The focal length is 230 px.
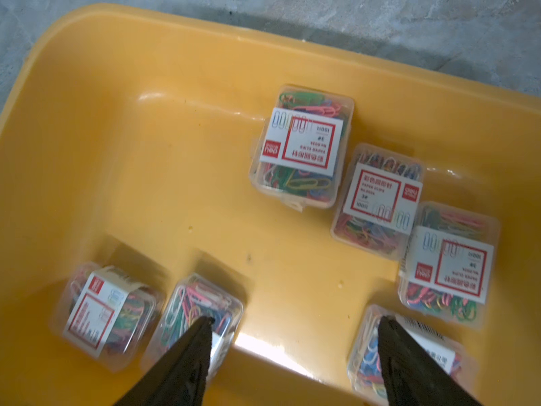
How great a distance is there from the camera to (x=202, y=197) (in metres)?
0.202

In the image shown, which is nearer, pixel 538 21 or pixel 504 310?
pixel 504 310

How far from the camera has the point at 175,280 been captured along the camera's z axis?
0.651 feet

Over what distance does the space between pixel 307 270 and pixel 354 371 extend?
0.226ft

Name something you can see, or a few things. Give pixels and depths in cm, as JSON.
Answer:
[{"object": "storage box", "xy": [130, 169], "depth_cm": 21.8}, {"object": "paper clips", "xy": [300, 146], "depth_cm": 14.4}]

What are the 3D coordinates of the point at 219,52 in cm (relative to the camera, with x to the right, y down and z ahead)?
(-3.3, -9.2, 15.1)

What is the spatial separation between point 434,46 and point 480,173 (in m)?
0.111

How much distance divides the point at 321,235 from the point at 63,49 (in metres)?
0.228

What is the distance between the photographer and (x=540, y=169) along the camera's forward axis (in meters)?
0.118

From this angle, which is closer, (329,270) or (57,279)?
(329,270)

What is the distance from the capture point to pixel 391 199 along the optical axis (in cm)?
14.9

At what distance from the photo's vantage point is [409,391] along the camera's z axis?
72 millimetres

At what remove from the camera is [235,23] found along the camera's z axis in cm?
22.2

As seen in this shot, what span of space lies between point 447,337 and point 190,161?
232 millimetres

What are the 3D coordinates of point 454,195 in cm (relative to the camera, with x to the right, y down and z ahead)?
(14.0, -0.6, 16.1)

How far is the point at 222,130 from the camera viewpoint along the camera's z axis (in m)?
0.206

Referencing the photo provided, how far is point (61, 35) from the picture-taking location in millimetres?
168
